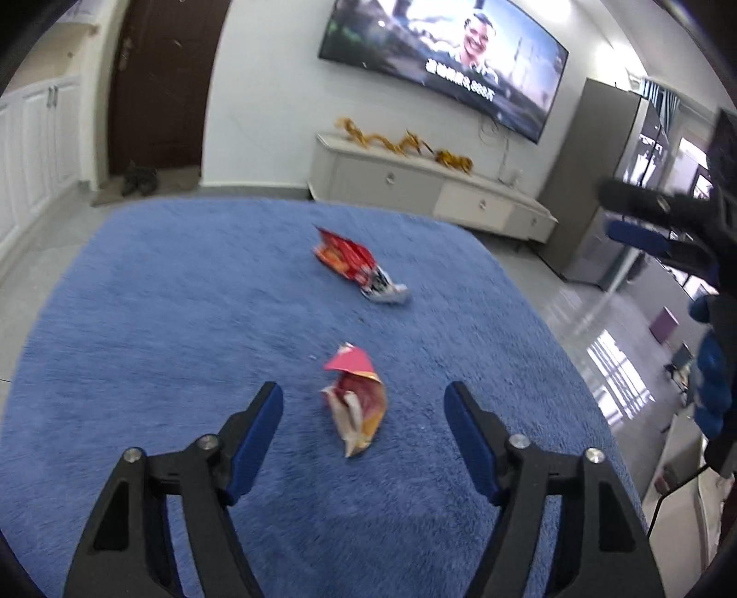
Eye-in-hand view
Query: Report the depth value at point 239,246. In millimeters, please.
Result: 259mm
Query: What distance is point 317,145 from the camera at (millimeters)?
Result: 1248mm
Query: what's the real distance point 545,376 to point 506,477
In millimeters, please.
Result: 224mm
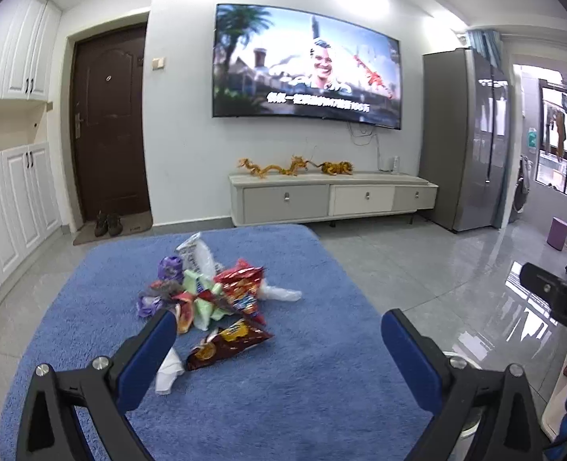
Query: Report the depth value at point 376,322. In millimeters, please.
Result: 322mm
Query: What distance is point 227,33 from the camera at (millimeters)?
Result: 1176mm
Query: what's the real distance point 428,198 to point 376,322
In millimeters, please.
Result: 2081mm
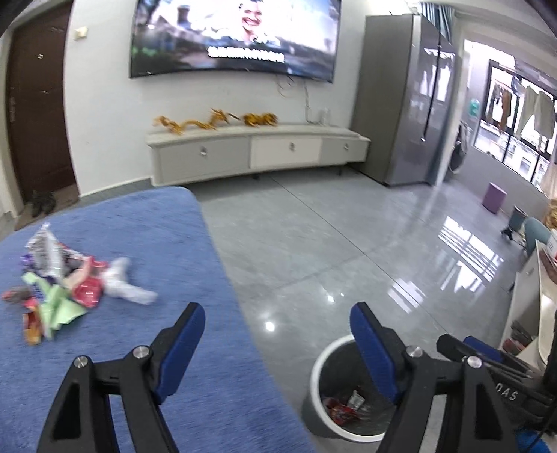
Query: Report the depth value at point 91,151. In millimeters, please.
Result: 1093mm
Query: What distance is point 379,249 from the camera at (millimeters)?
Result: 1188mm
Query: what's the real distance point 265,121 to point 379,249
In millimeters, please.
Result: 1145mm
